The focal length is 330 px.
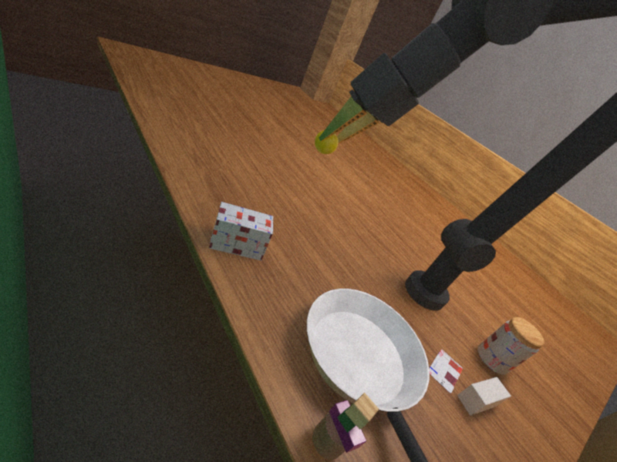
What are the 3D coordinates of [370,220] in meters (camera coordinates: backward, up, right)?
(-1.039, 0.033, 0.197)

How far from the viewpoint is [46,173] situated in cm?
171.7

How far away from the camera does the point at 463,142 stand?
138.8cm

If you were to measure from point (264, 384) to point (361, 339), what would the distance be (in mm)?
220

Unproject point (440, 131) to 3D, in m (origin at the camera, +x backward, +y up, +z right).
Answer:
(-1.464, 0.446, 0.591)

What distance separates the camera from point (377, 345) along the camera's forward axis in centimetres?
64.2

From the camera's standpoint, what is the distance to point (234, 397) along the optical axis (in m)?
1.21

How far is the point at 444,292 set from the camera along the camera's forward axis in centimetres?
82.0

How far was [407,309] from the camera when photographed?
0.77 m

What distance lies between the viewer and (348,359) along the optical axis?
1.935 feet

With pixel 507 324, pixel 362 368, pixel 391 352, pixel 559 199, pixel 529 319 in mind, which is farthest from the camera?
pixel 559 199

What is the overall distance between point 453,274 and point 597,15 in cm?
50.4

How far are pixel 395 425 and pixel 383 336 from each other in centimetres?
19.7

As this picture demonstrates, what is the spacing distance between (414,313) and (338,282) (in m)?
0.20

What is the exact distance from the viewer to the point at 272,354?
54.4 cm

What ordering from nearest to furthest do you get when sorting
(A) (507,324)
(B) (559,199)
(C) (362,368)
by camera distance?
(C) (362,368) < (A) (507,324) < (B) (559,199)

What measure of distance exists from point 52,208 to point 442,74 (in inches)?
70.52

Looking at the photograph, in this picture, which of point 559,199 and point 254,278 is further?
point 559,199

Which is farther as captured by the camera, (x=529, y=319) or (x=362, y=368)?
(x=529, y=319)

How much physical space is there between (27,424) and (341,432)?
0.86 metres

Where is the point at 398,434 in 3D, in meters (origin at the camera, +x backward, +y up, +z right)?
(-0.478, -0.298, 0.131)

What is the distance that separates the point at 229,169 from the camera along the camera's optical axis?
0.95 meters
